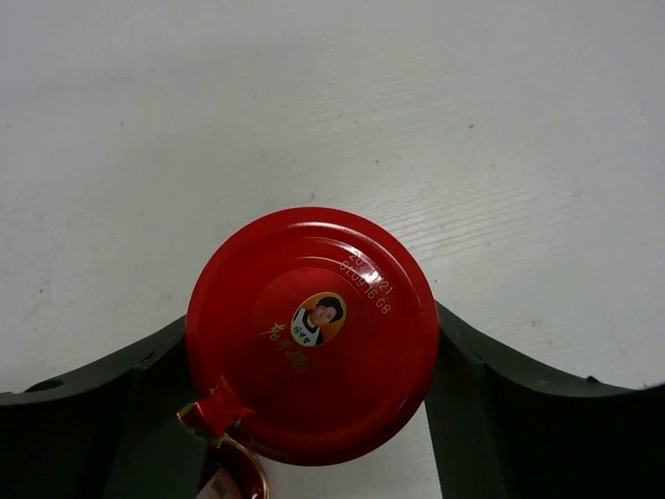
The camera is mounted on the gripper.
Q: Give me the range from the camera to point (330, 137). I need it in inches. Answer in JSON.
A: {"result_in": 9.8}
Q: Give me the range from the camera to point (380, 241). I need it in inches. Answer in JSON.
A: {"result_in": 4.1}
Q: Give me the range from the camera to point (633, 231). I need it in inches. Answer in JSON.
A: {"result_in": 9.3}
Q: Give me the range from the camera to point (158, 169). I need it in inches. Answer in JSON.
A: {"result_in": 9.9}
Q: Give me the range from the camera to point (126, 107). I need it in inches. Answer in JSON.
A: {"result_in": 10.1}
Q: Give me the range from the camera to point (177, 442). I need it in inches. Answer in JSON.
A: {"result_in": 3.8}
